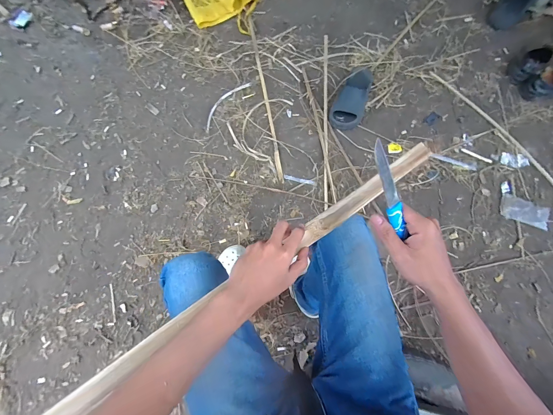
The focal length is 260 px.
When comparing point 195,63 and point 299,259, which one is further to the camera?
point 195,63

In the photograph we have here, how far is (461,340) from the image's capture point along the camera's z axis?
0.315 metres

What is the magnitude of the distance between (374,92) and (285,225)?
2.991ft

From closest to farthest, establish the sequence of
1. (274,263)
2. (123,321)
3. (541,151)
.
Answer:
(274,263)
(123,321)
(541,151)

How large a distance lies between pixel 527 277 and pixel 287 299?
0.800m

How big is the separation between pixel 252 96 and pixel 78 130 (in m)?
0.712

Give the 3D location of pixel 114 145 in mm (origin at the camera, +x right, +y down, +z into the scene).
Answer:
(-639, -245, 1018)

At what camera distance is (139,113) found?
3.516 feet

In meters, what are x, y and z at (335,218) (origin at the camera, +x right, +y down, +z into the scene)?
(0.095, 0.017, 0.417)

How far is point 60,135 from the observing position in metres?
1.024

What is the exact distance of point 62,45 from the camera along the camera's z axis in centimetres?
117.3

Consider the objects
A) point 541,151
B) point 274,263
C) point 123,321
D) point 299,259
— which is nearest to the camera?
point 274,263

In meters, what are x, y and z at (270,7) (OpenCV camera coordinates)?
(-0.027, -0.938, 1.213)

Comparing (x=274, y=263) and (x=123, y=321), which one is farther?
(x=123, y=321)

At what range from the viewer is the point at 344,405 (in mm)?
378

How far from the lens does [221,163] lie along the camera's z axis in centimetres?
100.0

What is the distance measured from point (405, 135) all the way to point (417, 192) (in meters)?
0.237

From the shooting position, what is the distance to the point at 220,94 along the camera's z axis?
1.081 m

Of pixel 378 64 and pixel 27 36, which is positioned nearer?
pixel 378 64

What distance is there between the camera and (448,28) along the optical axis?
1100 millimetres

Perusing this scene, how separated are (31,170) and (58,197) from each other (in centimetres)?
16.5

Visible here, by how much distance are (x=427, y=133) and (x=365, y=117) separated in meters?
0.240

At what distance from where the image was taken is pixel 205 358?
0.302 meters
